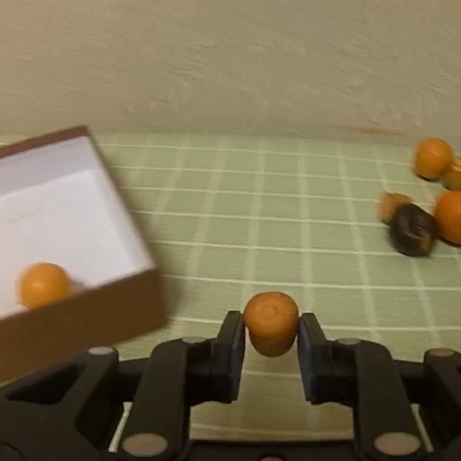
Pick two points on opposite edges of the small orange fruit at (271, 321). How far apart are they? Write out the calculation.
Physical span ~ 2.3 cm
Edges: (271, 291), (271, 357)
Span in the image = 357 - 291 = 66 px
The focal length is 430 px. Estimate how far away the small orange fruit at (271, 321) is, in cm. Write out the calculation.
Depth = focal length * physical span / span in the image = 430 * 2.3 / 66 = 15.0 cm
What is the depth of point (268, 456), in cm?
6.0
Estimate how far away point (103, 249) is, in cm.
28.2
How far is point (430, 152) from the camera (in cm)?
36.5
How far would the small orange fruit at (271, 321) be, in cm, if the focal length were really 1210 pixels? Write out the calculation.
Depth = focal length * physical span / span in the image = 1210 * 2.3 / 66 = 42.2 cm
